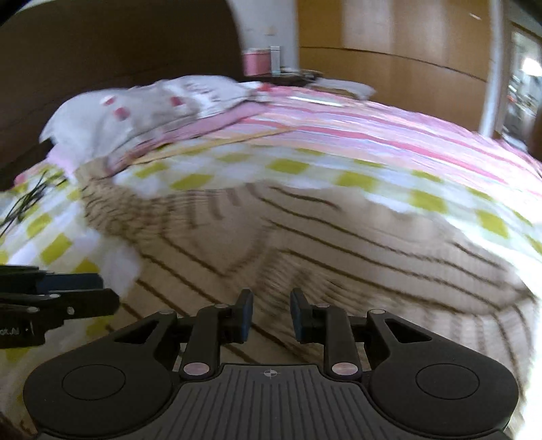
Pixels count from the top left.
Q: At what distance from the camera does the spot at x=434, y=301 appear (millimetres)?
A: about 176 mm
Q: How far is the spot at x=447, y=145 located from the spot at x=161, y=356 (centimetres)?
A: about 75.6 cm
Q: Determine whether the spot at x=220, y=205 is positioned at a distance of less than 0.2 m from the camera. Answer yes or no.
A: no
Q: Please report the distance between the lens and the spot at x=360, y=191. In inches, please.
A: about 12.4 in
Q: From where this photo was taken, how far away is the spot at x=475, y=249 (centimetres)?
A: about 21.2 cm
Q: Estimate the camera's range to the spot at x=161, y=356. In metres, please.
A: about 0.063 m
